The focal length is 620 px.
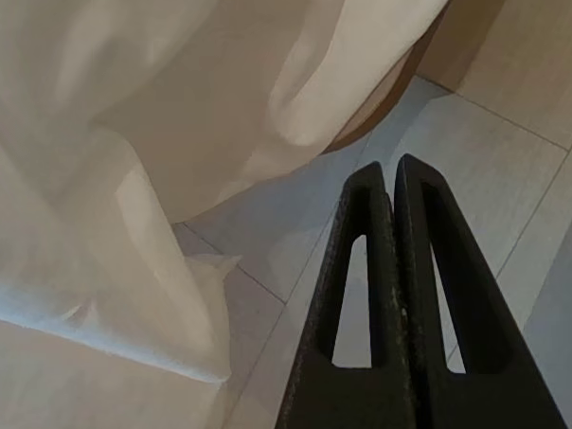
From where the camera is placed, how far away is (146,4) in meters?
0.18

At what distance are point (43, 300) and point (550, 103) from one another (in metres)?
0.52

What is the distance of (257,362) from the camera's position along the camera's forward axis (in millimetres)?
754

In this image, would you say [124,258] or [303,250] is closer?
[124,258]

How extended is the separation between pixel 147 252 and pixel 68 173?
42 mm

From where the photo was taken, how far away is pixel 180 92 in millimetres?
261

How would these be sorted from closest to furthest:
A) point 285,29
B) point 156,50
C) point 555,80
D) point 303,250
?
point 156,50 → point 285,29 → point 555,80 → point 303,250

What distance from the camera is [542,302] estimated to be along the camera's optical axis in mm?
580

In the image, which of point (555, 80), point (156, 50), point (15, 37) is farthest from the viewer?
point (555, 80)

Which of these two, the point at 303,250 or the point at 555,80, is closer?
the point at 555,80

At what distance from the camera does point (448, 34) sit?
0.59 metres

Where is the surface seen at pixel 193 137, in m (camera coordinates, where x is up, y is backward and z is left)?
(0.036, -0.293, 0.042)

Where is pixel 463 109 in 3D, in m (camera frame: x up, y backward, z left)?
(0.106, -0.606, -0.180)

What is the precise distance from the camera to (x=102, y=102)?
0.19 metres

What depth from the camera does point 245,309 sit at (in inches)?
29.87

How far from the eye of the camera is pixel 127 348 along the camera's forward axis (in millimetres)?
210

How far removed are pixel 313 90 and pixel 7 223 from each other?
201 millimetres

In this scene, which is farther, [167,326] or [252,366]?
[252,366]

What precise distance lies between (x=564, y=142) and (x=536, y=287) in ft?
0.47

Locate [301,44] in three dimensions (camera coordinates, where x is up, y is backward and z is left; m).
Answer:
(0.083, -0.299, -0.008)

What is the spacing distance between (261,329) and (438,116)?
328 millimetres

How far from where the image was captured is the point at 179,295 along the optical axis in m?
0.23

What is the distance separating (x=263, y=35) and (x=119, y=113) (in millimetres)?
87
